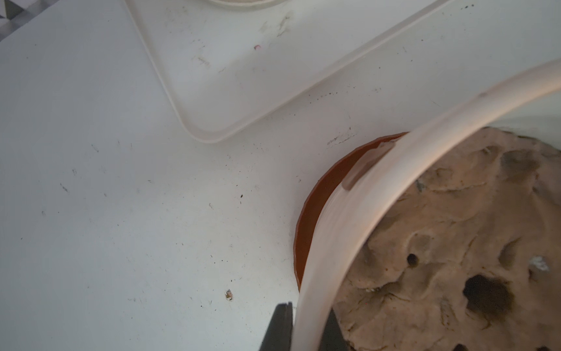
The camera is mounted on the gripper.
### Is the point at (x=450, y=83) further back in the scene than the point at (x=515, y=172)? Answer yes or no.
yes

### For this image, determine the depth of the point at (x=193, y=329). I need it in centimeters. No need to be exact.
22 centimetres

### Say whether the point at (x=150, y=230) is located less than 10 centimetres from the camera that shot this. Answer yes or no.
no

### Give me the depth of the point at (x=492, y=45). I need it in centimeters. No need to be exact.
19 centimetres

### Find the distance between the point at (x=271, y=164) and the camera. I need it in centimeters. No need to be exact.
21 centimetres

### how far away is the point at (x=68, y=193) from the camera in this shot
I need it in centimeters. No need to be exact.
24 centimetres

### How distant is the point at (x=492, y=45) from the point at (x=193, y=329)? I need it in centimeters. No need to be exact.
37 centimetres

